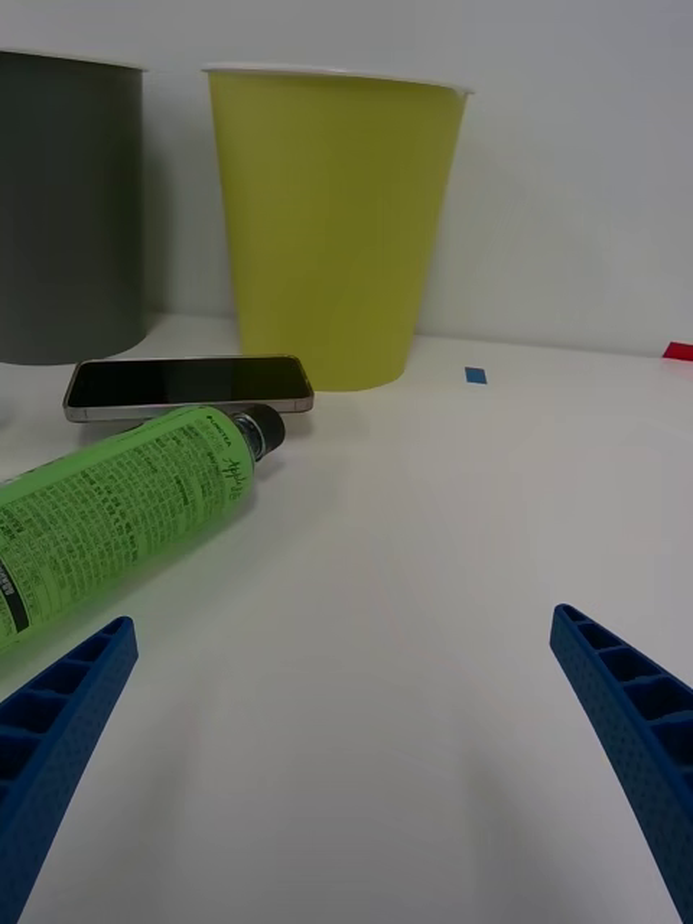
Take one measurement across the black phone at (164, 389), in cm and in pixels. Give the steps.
Actual size ≈ 16.3 cm
Opposite edges: (65, 392), (310, 385)
Size in the image = √((310 − 65)² + (392 − 385)²) = 245 px
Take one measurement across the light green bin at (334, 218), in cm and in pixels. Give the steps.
Actual size ≈ 17.0 cm
Opposite edges: (225, 221), (433, 244)
Size in the image = √((433 − 225)² + (244 − 221)²) = 209 px
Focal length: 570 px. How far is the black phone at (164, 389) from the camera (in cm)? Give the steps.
Depth = focal length × actual size ÷ size in the image = 570 × 16.3 ÷ 245 = 37.9 cm
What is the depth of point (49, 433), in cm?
39.6
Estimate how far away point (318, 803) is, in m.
0.196
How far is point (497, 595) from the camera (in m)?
0.290
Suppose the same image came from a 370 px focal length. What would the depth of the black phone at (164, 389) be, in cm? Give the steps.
Depth = focal length × actual size ÷ size in the image = 370 × 16.3 ÷ 245 = 24.6 cm
